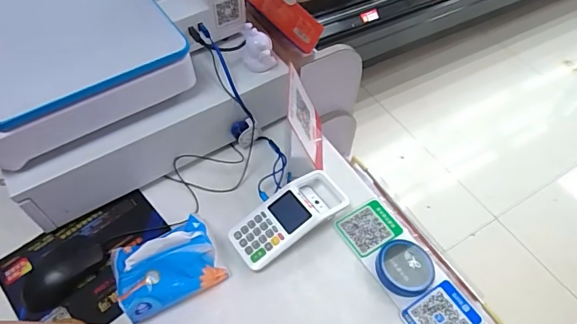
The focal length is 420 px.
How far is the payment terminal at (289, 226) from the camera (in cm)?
62.0
